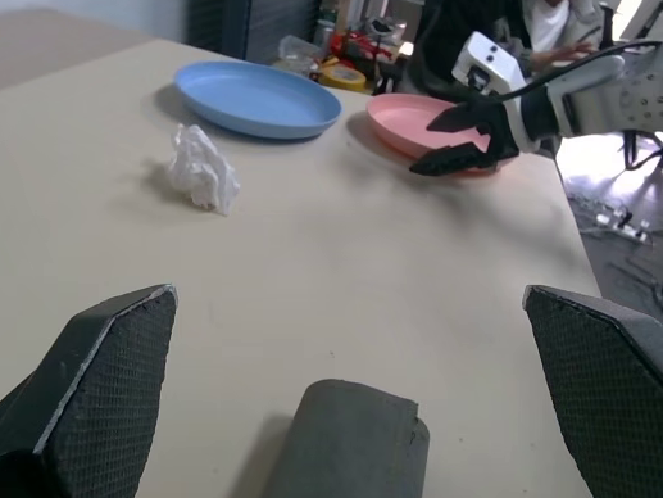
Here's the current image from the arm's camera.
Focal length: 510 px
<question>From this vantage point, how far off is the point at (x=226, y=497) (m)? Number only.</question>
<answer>0.204</answer>
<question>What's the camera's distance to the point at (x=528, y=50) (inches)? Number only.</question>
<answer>47.8</answer>
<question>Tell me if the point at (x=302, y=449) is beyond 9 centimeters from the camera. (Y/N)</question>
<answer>Y</answer>
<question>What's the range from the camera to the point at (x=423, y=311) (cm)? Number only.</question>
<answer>34.2</answer>
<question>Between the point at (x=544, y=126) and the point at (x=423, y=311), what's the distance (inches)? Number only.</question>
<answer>9.2</answer>
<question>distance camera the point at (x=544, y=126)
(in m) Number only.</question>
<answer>0.464</answer>
